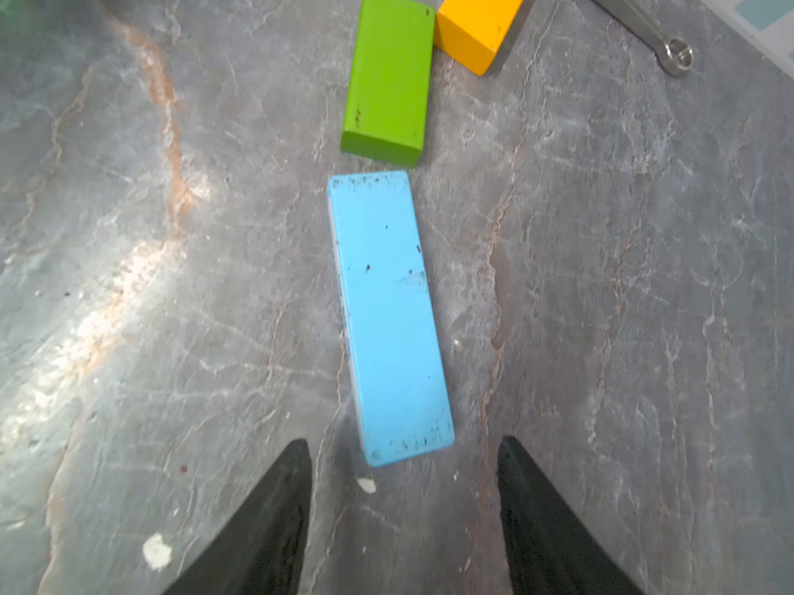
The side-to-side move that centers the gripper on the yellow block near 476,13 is 0.029 metres to the right.
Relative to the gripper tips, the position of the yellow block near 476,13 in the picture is higher.
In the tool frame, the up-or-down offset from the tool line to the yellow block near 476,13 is 0.107 metres up.
